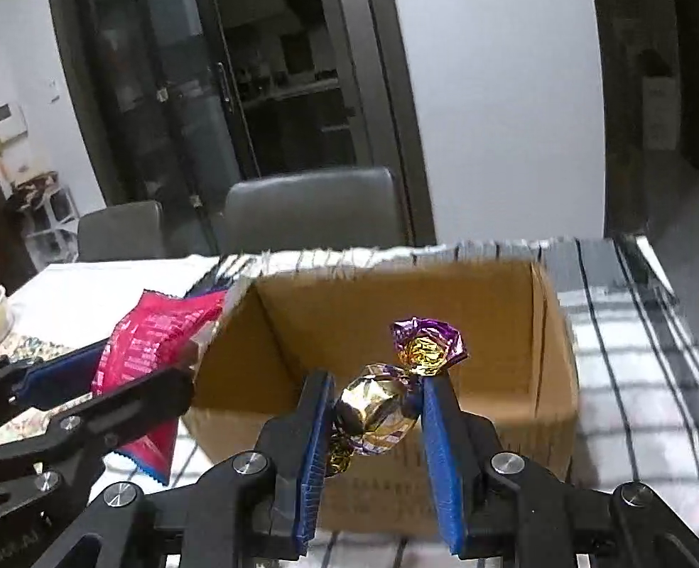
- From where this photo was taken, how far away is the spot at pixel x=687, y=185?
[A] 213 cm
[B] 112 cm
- A
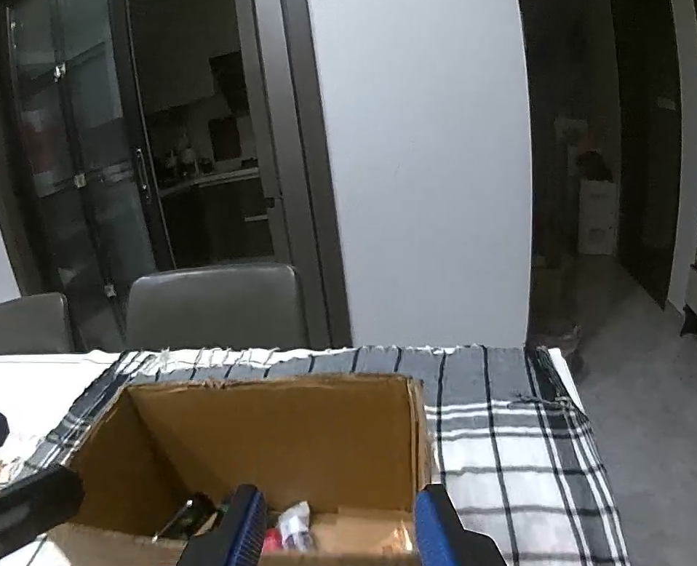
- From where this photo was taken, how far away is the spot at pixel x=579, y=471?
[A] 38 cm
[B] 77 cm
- A
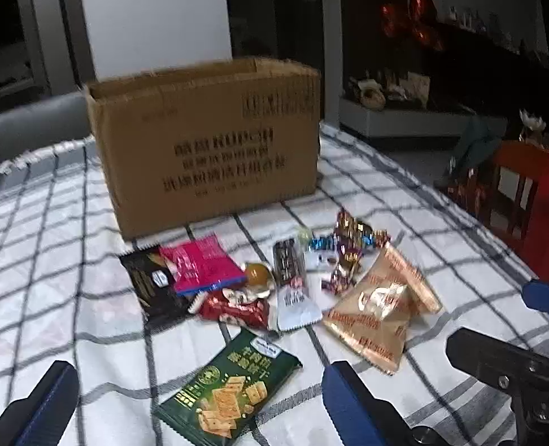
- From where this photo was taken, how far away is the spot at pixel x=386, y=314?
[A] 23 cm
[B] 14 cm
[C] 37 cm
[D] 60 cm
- A
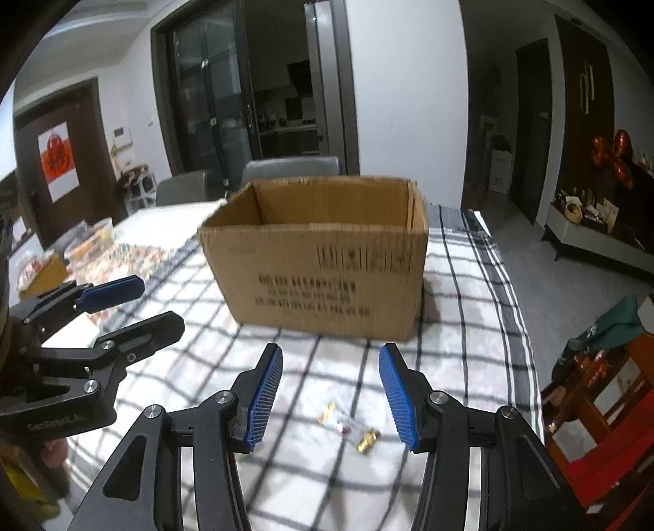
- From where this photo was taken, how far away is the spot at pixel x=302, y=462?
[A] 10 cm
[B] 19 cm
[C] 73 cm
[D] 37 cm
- B
